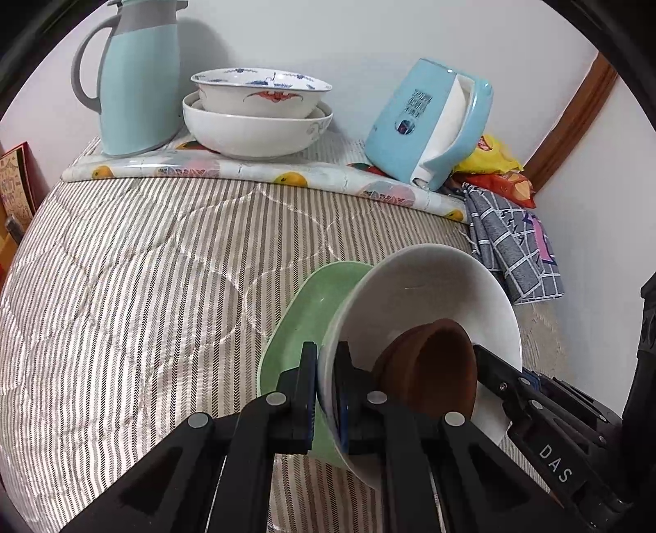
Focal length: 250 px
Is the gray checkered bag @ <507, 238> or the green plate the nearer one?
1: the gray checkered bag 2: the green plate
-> 2
